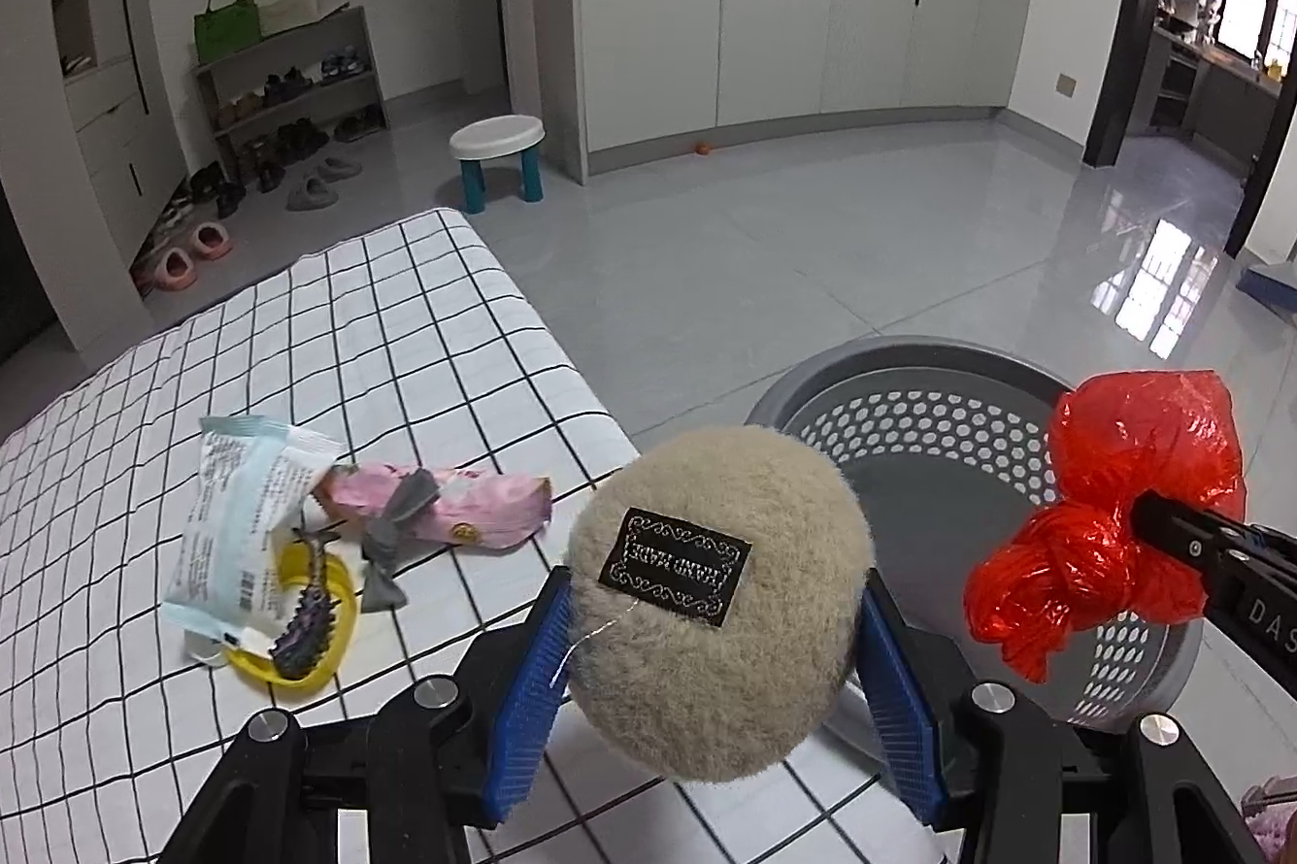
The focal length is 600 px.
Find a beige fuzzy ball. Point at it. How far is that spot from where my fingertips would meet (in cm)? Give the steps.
Where the fingertips would meet: at (714, 585), depth ≈ 13.1 cm
Beige fuzzy ball: at (715, 606), depth ≈ 9.7 cm
Ahead = object depth - fingertip depth = 9.7 - 13.1 = -3.4 cm
Right of the fingertips ≈ 0.0 cm
Down from the fingertips ≈ -0.5 cm
Total distance = √(ahead² + right² + down²) = √((-3.4)² + 0.0² + (-0.5)²) = 3.4 cm
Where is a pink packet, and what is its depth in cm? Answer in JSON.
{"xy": [462, 504], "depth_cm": 25.2}
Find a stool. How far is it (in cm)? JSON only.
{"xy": [498, 138], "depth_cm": 130.0}
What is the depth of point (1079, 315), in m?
1.204
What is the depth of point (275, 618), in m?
0.202
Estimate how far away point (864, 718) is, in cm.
19.0
